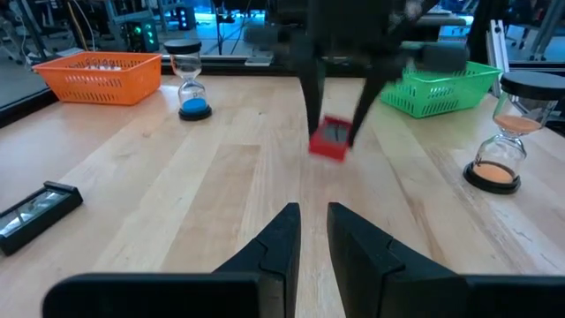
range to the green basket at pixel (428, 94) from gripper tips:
33.5 cm
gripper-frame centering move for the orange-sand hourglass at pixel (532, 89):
17.4 cm to the right, 3.4 cm up
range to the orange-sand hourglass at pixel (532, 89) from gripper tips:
21.4 cm
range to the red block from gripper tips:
15.1 cm
